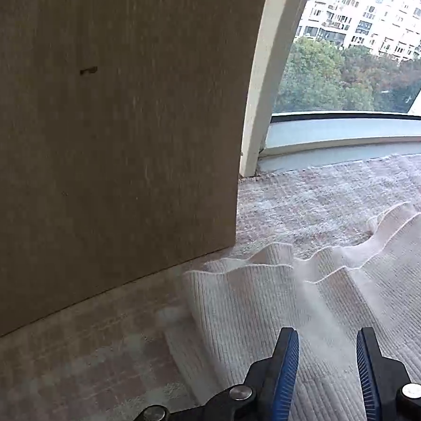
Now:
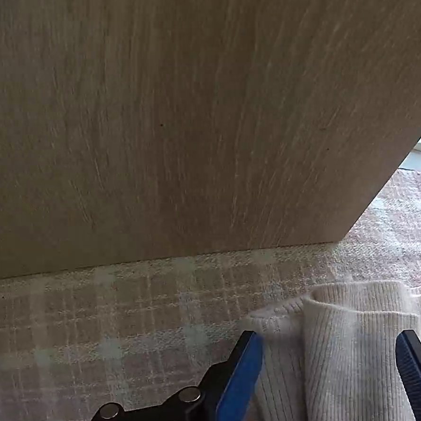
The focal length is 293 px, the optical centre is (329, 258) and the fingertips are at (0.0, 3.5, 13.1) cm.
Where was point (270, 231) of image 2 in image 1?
[167, 251]
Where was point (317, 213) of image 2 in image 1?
[193, 228]
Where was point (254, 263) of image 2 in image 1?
[168, 278]
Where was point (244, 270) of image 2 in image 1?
[162, 285]
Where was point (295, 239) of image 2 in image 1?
[192, 252]
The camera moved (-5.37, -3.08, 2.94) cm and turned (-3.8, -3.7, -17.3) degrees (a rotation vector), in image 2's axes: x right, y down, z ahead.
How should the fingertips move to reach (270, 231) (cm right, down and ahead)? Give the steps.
Match in image 1: (167, 251)
Lens distortion: too large to triangulate
Estimated depth ≈ 13.8 cm
Right of the camera = (x − centre x) × depth ÷ focal length = (270 − 329) × 13.8 ÷ 293 = -2.8 cm
Down from the camera = (y − centre y) × depth ÷ focal length = (231 − 258) × 13.8 ÷ 293 = -1.3 cm
From the fingertips = (right, down, depth) − fingertips = (-2.8, -1.3, 13.8) − (0.0, 3.5, 13.1) = (-2.8, -4.8, 0.7) cm
Would closing now pinch that exact spot? no
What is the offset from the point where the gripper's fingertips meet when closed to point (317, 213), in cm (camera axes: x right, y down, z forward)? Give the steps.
Match in image 1: (193, 228)
Lens distortion: too large to triangulate
Estimated depth ≈ 13.9 cm
Right of the camera = (x − centre x) × depth ÷ focal length = (317 − 329) × 13.9 ÷ 293 = -0.6 cm
Down from the camera = (y − centre y) × depth ÷ focal length = (213 − 258) × 13.9 ÷ 293 = -2.1 cm
From the fingertips = (right, down, depth) − fingertips = (-0.6, -2.1, 13.9) − (0.0, 3.5, 13.1) = (-0.6, -5.6, 0.8) cm
Would closing now pinch that exact spot? no
